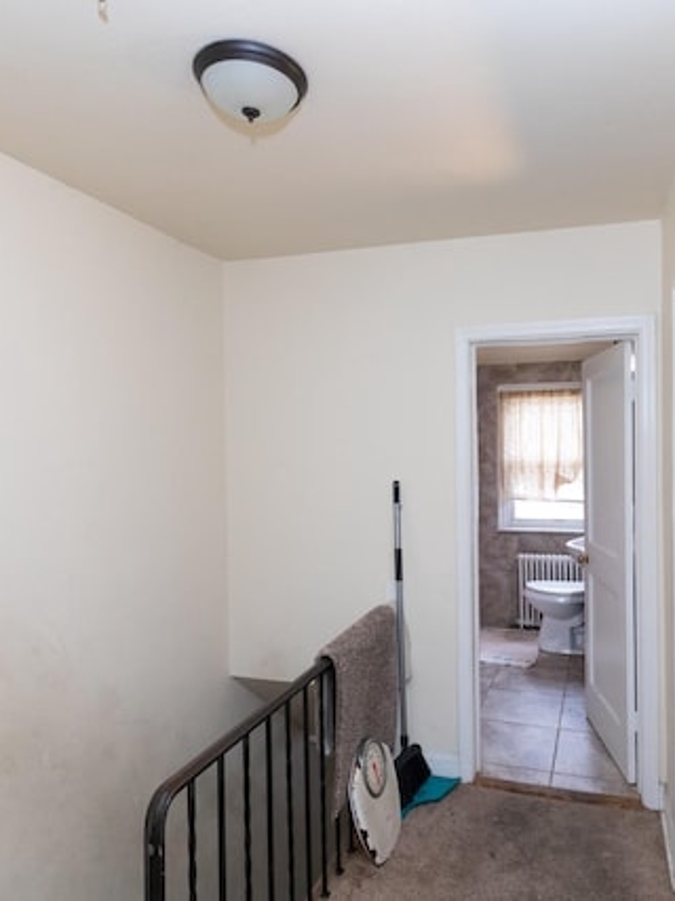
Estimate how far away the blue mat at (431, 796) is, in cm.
264.1
